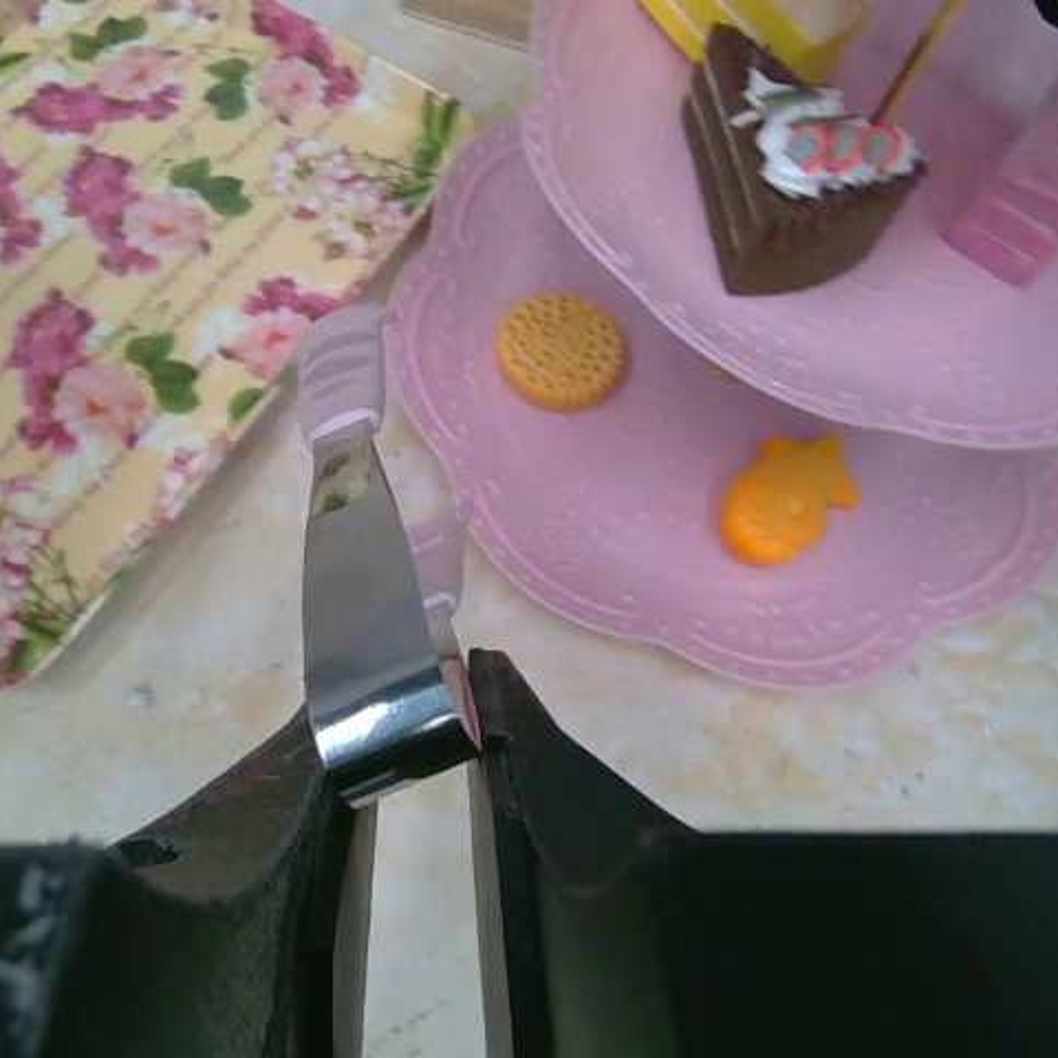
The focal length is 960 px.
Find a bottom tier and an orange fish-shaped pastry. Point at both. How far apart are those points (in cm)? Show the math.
Bottom tier: at (596, 483), depth ≈ 34.8 cm
Orange fish-shaped pastry: at (796, 479), depth ≈ 33.9 cm
Offset across the image ≈ 7.0 cm
Depth offset = 34.8 - 33.9 = 0.9 cm
Total distance = √(offset across the image² + depth offset²) = √(7.0² + 0.9²) = 7.1 cm
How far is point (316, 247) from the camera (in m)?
0.378
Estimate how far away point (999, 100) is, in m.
0.291
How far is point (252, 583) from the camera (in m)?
0.328
